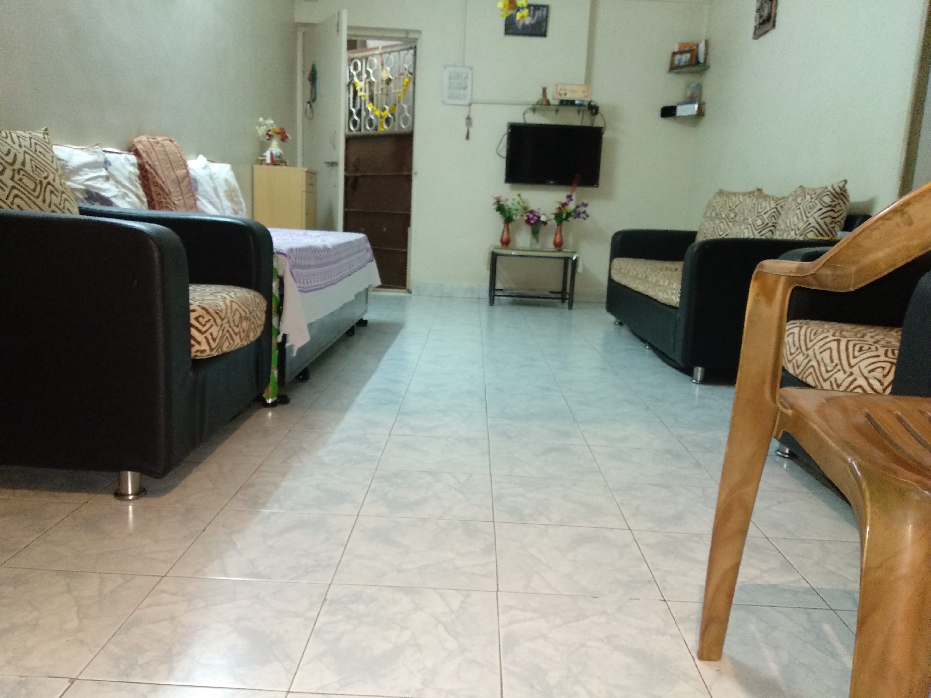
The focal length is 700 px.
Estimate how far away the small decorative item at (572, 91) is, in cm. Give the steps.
Edges: (554, 91), (590, 92)
Physical size ~ 28.3 cm
Size in the image = sqrt((590 - 554)**2 + (92 - 91)**2) = 36 px
Depth = focal length * physical size / size in the image = 700 * 28.3 / 36 = 550.3 cm
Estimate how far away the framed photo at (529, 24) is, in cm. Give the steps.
Edges: (504, 20), (547, 20)
Physical size ~ 33.4 cm
Size in the image = 547 - 504 = 43 px
Depth = focal length * physical size / size in the image = 700 * 33.4 / 43 = 543.7 cm
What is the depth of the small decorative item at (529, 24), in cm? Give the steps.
Edges: (504, 20), (548, 20)
Physical size ~ 33.5 cm
Size in the image = 548 - 504 = 44 px
Depth = focal length * physical size / size in the image = 700 * 33.5 / 44 = 533.0 cm
